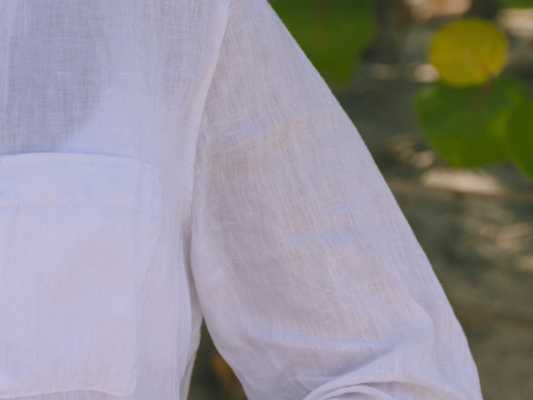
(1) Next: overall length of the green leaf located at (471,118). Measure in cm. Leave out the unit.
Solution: 12.4
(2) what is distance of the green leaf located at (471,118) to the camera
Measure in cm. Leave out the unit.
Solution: 120.4
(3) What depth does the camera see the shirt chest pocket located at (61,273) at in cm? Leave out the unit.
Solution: 57.7
